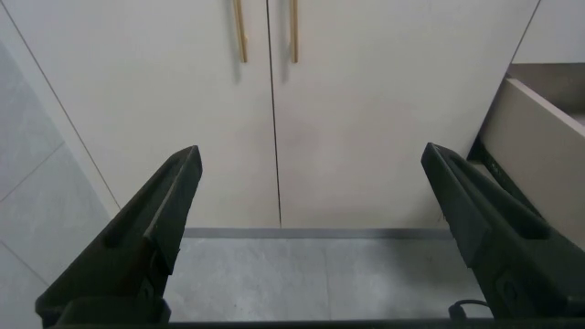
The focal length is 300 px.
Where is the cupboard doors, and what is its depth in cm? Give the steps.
Position in the image: (366, 110)
Edge pixels: (275, 113), (485, 113)
Apparent size = 485 - 275 = 210 px
True size ~ 40.3 cm
Depth = focal length * true size / apparent size = 300 * 40.3 / 210 = 57.6 cm
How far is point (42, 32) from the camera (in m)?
0.469
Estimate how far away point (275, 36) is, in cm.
47.5
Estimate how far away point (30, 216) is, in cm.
53.6
